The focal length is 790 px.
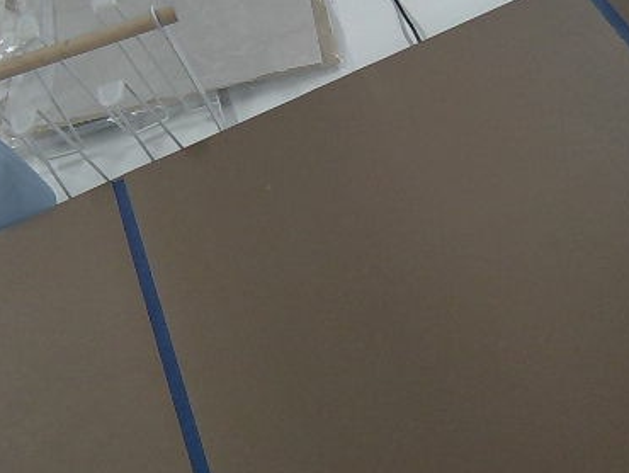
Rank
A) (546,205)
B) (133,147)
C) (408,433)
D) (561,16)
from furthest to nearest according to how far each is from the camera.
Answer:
(133,147), (561,16), (546,205), (408,433)

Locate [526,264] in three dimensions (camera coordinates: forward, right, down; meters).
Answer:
(0.518, 0.140, 0.019)

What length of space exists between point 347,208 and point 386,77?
0.386ft

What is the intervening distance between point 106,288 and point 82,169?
0.682 ft

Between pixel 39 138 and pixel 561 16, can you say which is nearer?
pixel 561 16

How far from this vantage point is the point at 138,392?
542mm

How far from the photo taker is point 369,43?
762mm

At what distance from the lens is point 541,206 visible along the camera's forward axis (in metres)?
0.53

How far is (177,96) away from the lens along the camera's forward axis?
75.3 centimetres

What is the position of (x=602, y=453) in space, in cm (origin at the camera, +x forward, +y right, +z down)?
(45.6, 16.7, 12.6)

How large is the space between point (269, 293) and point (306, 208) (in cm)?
6.9

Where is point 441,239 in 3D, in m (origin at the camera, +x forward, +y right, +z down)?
(0.540, 0.087, 0.002)

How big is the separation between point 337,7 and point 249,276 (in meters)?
0.35

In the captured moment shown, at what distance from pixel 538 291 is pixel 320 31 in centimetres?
38.3

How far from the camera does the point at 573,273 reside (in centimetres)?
50.8

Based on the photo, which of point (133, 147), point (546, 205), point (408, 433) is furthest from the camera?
point (133, 147)

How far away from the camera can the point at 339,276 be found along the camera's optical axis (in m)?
0.55

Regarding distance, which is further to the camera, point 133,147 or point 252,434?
point 133,147

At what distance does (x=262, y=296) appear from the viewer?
55.3cm

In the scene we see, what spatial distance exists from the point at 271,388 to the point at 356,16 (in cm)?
41.7

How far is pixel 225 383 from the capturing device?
53.1 centimetres

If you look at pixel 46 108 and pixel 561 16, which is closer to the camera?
pixel 561 16

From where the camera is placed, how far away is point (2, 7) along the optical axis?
89.0cm
